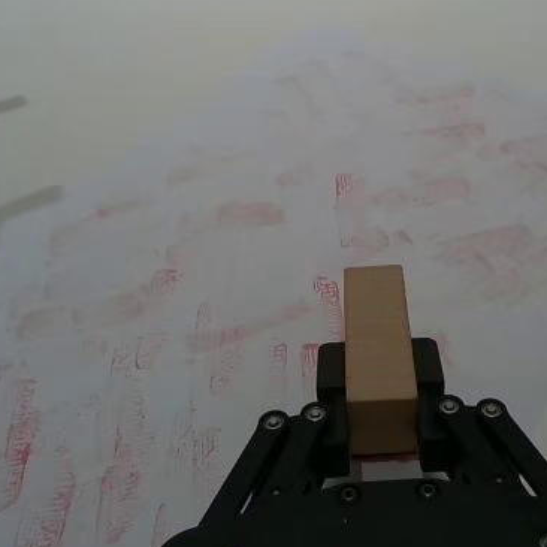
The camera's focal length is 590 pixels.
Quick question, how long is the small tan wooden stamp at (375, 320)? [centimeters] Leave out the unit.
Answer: 5
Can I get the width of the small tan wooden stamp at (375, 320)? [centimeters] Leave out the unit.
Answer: 2
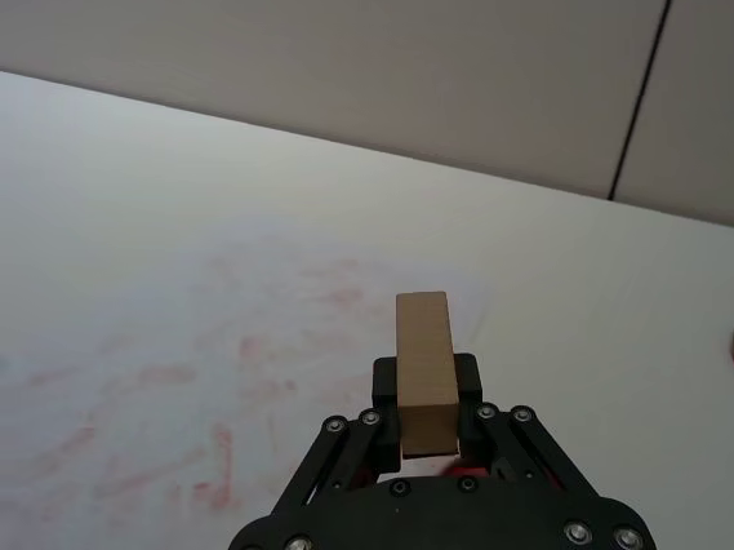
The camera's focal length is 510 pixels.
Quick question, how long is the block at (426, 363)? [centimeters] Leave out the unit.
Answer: 5
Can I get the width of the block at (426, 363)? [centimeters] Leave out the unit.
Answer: 2
